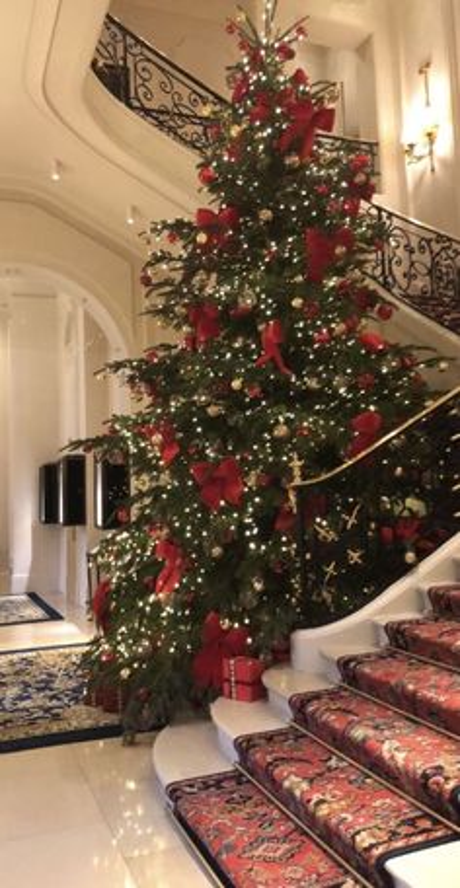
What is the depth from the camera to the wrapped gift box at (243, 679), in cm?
436.7
